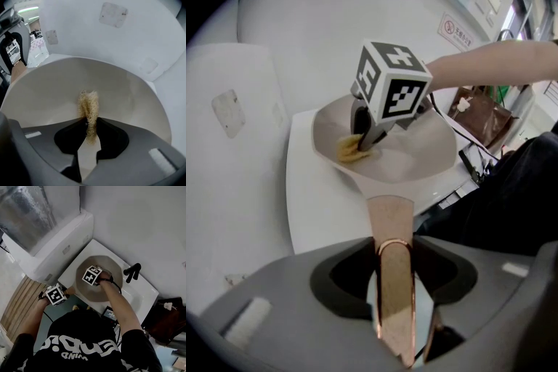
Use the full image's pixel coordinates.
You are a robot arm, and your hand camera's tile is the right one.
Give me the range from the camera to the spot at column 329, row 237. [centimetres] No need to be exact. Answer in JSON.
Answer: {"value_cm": 14}
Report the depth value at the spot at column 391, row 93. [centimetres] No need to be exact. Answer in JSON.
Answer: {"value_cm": 9}
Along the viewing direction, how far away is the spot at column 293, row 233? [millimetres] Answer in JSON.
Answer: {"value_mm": 132}
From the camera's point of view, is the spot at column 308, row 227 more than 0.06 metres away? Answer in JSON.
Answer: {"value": true}
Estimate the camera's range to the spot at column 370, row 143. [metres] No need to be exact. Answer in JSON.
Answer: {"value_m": 0.21}
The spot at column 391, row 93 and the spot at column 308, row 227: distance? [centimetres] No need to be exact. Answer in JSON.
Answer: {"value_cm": 19}
